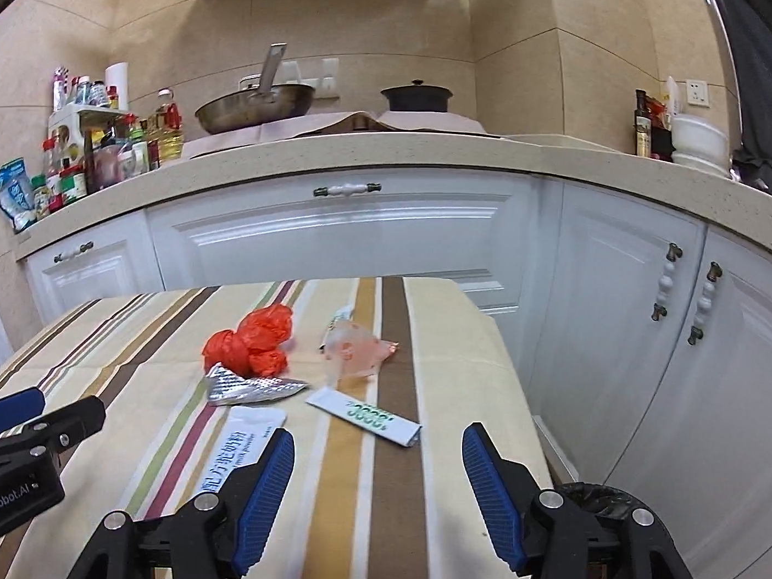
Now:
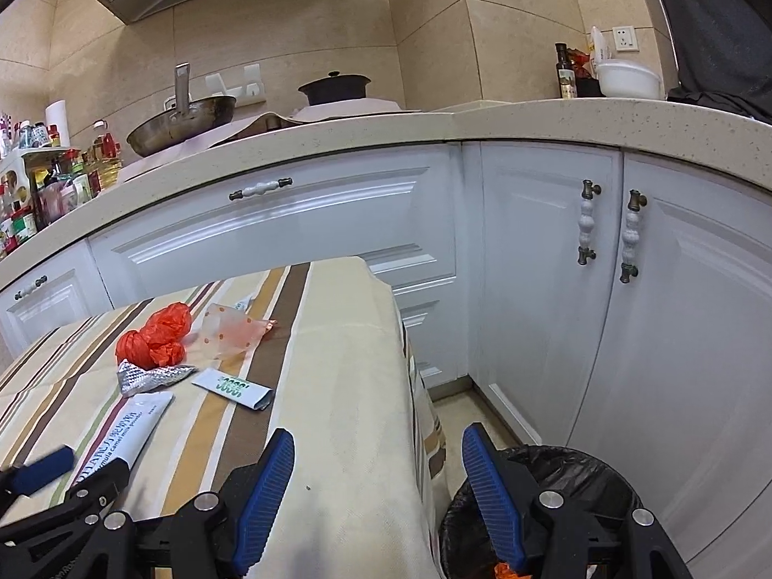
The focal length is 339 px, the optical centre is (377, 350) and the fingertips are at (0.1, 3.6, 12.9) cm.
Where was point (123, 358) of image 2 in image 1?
[216, 361]
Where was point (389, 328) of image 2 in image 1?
[509, 366]
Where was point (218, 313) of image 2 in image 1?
[342, 328]
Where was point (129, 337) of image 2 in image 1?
[226, 337]
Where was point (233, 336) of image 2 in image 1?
[360, 357]
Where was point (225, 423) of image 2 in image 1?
[367, 457]
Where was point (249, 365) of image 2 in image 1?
[376, 390]
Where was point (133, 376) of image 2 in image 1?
[228, 384]
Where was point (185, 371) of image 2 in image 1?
[297, 387]
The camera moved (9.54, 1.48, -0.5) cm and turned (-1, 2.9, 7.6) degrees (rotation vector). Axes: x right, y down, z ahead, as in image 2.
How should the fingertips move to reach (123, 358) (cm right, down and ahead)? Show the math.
Same point in image 1: (216, 361)
Lens distortion: too large to triangulate
Estimated depth: about 24.8 cm
Right of the camera: about -23.5 cm
Down from the camera: about 0.8 cm
From the fingertips = (right, down, depth) - fingertips = (-23.5, 0.8, 24.8) - (0.1, 3.6, 12.9) = (-23.6, -2.8, 11.9) cm
Between the fingers? no
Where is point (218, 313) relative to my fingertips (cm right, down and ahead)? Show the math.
Same point in image 1: (342, 328)
Lens distortion: too large to triangulate
Estimated depth: about 25.8 cm
Right of the camera: about -13.2 cm
Down from the camera: about -3.1 cm
From the fingertips = (right, down, depth) - fingertips = (-13.2, -3.1, 25.8) - (0.1, 3.6, 12.9) = (-13.3, -6.7, 12.9) cm
Between the fingers? no
